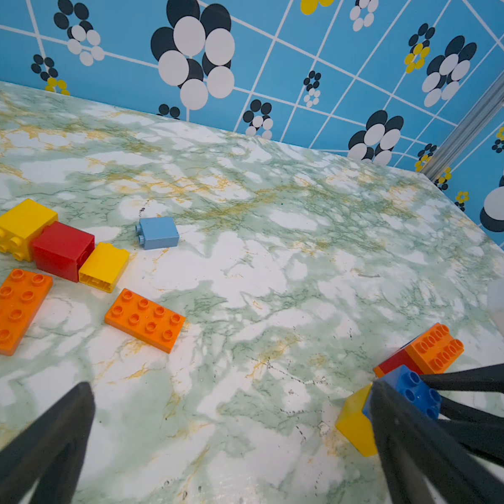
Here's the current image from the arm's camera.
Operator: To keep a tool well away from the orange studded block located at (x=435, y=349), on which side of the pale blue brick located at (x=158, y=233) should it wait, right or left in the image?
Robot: Left.
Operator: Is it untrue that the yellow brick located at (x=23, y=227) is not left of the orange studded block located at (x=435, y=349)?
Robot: Yes.
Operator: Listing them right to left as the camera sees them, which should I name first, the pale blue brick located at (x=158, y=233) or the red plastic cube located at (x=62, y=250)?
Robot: The pale blue brick.
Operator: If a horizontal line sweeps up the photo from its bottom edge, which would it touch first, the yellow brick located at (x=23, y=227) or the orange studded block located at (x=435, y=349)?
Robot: The orange studded block.
